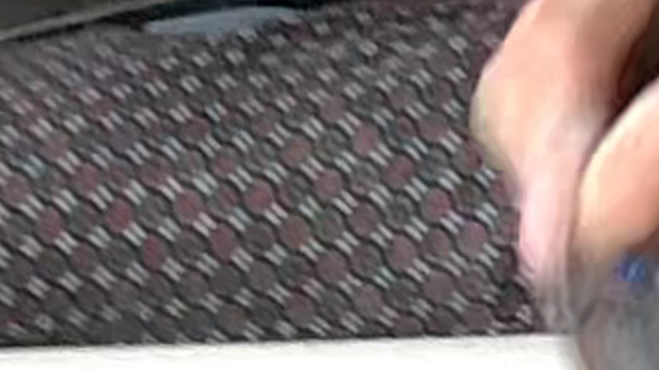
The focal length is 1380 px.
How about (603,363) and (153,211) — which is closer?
(603,363)

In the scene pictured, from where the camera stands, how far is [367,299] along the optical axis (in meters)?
0.379

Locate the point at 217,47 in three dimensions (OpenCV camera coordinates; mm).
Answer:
(-33, -40, 409)

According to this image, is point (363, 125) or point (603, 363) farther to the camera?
point (363, 125)

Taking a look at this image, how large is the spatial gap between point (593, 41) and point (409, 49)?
0.550ft

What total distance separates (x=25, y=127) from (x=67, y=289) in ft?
0.157

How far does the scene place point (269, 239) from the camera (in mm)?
382

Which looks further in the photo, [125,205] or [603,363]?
[125,205]

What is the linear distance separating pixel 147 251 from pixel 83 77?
60 mm

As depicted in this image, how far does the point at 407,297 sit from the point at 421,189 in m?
0.030

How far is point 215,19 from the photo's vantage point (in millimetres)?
861

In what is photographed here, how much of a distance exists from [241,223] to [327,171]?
0.091ft

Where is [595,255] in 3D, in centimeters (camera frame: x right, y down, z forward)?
(4.5, 1.2, 23.3)

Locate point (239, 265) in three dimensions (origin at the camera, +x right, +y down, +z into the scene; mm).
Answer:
(-25, 22, 383)

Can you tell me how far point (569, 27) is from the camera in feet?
0.802

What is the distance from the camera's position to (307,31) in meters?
0.423

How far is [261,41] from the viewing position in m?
0.415

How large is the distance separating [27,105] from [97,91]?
0.068 feet

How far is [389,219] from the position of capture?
1.242ft

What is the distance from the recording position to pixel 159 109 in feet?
1.295

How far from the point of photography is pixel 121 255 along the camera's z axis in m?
0.385
